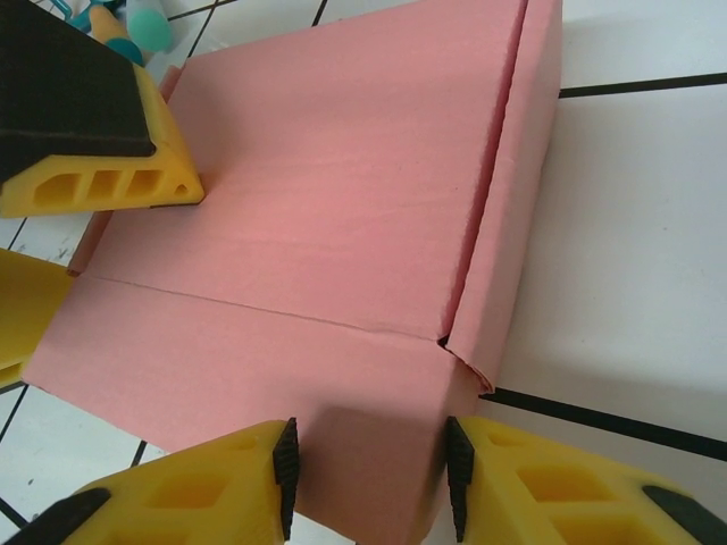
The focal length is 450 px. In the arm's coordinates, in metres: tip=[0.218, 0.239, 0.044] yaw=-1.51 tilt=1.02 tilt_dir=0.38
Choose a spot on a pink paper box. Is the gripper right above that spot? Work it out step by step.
Pink paper box: pixel (334, 290)
Where the gripper would land: (373, 442)
Offset right in the picture ≈ -0.008 m
Offset up in the picture ≈ 0.035 m
Picture right, in the arm's axes = (cos(yaw), sin(yaw)) = (cos(-1.51), sin(-1.51)) = (0.061, -0.998)
Picture up, in the arm's axes = (-sin(yaw), cos(yaw)) = (0.998, 0.061)
Move = offset right · picture right + offset up · picture up = -0.008 · (0.061, -0.998) + 0.035 · (0.998, 0.061) = (0.034, 0.010) m
Target = tip + move = (0.218, 0.239) + (0.034, 0.010) = (0.252, 0.249) m
Distance to move = √(0.034² + 0.010²) = 0.035 m
Lined up (within 0.02 m)? 0.035 ≥ 0.02, so no
